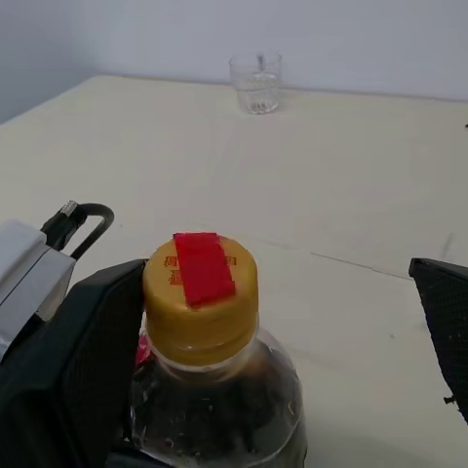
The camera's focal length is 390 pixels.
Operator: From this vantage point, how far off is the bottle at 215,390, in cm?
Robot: approximately 10.0 centimeters
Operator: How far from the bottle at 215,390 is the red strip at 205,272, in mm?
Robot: approximately 34 millimeters
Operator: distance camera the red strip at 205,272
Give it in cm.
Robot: approximately 8.8 centimeters
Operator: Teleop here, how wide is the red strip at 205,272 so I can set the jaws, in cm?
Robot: approximately 1.1 centimeters
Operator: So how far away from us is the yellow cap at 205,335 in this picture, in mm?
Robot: approximately 84 millimeters
